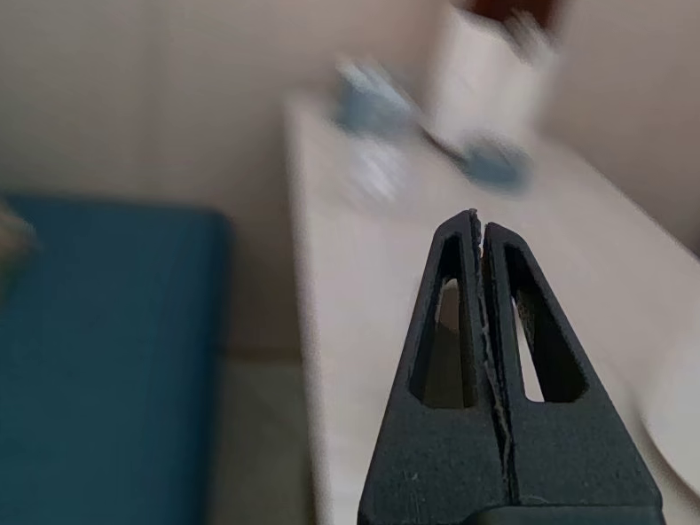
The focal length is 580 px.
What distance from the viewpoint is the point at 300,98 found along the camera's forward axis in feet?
3.937

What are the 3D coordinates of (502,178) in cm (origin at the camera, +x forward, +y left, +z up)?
(98.7, -26.7, 14.7)

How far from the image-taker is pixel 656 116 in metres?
1.377

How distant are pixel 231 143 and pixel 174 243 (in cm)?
26.8

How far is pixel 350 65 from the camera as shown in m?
1.221

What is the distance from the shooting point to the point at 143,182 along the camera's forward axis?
1351mm

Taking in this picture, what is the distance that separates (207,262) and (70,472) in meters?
0.515

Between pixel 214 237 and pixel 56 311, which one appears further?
pixel 214 237

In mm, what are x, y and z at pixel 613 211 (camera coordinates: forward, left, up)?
(998, -477, 93)

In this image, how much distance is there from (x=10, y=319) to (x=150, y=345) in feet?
0.677

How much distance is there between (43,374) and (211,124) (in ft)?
2.112

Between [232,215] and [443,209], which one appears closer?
[443,209]

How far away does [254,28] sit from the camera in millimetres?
1188

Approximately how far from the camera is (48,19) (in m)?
1.138

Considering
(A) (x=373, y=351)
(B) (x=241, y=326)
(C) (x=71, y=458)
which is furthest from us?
(B) (x=241, y=326)

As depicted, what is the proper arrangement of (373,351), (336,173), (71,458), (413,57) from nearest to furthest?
(373,351)
(71,458)
(336,173)
(413,57)

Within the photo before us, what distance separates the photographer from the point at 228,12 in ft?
3.830

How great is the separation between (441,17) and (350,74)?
294 millimetres

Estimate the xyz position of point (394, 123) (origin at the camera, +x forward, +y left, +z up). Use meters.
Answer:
(1.079, -0.084, 0.261)

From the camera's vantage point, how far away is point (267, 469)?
4.262ft

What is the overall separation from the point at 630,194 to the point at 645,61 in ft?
1.197

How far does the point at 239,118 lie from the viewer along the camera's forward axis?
1.290m

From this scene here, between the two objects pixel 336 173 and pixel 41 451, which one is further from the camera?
pixel 336 173
